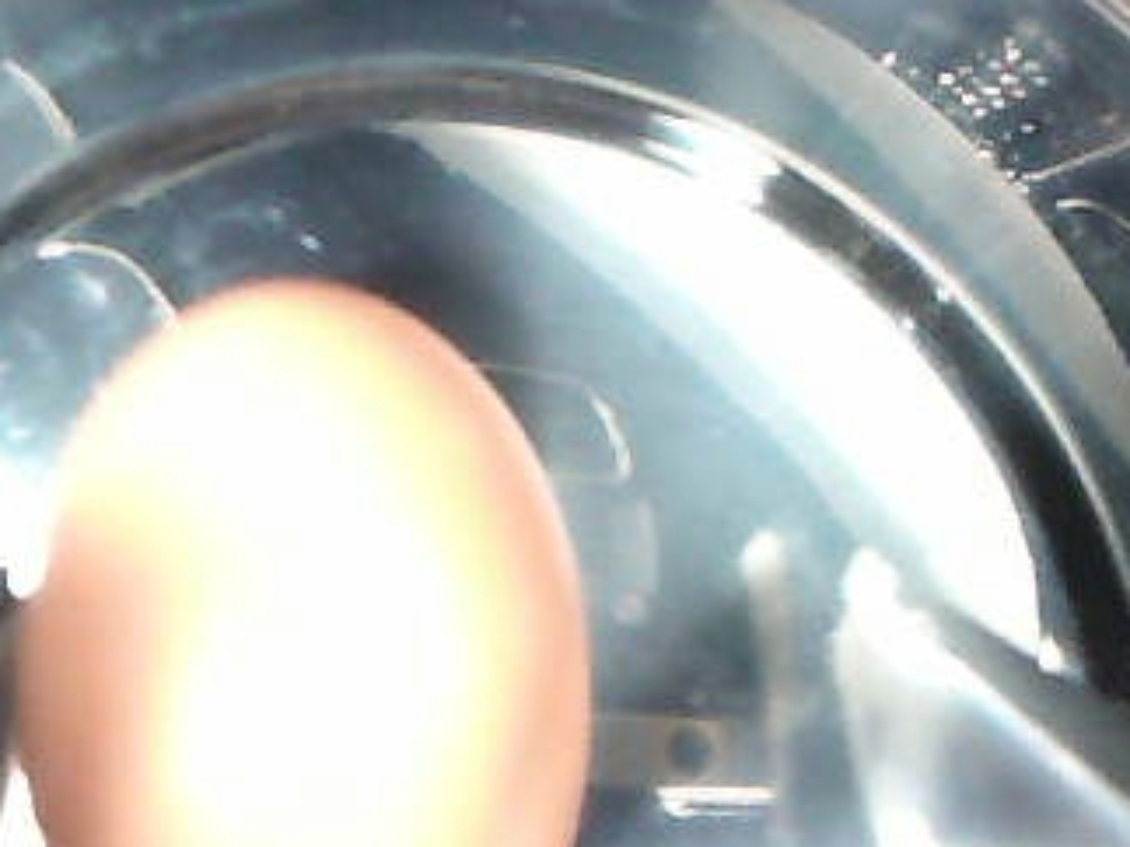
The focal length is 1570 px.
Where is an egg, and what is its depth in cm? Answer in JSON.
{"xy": [302, 670], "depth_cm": 9.6}
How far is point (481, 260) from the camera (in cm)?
16.9
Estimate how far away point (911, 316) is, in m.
0.166
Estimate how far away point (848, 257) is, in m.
0.166
